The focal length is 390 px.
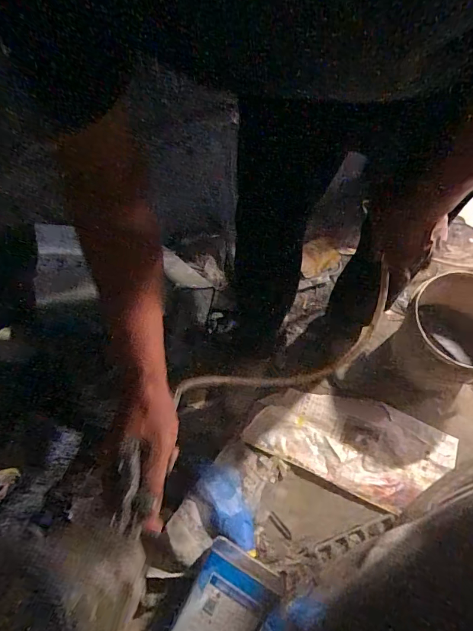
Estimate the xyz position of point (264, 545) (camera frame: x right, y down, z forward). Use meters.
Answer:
(0.066, 0.552, 0.940)

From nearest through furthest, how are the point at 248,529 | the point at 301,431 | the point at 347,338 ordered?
the point at 248,529
the point at 301,431
the point at 347,338

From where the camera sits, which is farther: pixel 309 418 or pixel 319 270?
pixel 319 270

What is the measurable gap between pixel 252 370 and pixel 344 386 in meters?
0.271

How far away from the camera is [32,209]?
0.319 metres

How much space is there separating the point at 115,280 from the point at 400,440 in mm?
932

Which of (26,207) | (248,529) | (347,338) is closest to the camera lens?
(26,207)

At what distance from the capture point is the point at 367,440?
1.051 meters

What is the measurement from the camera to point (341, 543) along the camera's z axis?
3.115 ft

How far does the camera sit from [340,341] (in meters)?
1.187

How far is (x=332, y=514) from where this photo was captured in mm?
986

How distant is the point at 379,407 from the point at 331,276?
43.1cm

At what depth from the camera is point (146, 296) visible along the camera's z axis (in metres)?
0.447

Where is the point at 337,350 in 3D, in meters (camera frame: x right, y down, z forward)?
(0.304, 0.104, 1.181)

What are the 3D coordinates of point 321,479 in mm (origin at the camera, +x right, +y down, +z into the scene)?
(221, 426, 1019)

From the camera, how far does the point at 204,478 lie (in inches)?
38.52

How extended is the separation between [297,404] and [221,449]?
0.811 ft

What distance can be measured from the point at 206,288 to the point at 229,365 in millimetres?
233

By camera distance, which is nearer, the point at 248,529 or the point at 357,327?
the point at 248,529

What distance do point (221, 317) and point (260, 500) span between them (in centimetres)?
49.5

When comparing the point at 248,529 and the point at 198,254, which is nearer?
the point at 248,529

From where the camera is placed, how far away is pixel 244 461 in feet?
3.360

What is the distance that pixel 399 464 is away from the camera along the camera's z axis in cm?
101.8
